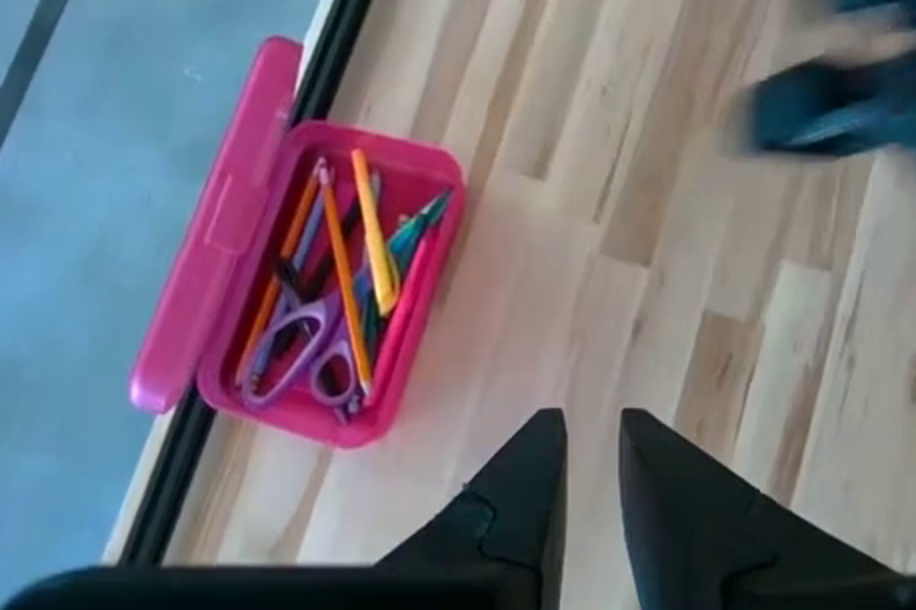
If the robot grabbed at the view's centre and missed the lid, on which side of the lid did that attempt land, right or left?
right

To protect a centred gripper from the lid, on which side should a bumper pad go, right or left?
left

